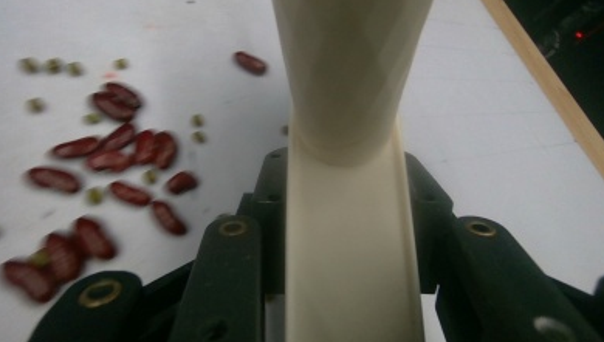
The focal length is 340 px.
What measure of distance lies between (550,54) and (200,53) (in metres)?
1.83

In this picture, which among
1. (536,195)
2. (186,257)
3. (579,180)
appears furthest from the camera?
(579,180)

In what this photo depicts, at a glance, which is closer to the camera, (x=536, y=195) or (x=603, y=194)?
(x=536, y=195)

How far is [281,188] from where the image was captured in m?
0.09

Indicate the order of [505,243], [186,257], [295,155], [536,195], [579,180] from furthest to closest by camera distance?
[579,180], [536,195], [186,257], [295,155], [505,243]

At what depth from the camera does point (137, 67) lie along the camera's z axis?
14.3cm

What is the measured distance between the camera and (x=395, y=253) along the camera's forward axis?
7.3 centimetres

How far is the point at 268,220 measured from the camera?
8.1 cm

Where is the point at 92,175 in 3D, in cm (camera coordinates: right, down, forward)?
(-7.2, 0.2, 11.6)

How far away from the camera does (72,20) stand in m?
0.14

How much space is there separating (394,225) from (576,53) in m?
1.86

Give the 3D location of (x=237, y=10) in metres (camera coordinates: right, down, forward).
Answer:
(-0.035, -0.088, 0.182)

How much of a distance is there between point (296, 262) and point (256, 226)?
12 millimetres

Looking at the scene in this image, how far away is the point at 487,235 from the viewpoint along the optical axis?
2.69 inches

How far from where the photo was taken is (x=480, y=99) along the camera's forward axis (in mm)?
234

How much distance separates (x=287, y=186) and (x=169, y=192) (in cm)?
5.9

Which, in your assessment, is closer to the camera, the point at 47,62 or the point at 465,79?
the point at 47,62

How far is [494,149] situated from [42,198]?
0.763 ft

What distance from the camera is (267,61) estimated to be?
0.17m

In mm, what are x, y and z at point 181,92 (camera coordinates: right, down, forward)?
(-52, -34, 145)

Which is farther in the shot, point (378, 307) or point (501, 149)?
point (501, 149)

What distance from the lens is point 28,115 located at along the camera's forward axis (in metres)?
0.12

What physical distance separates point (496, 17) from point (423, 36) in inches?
6.91
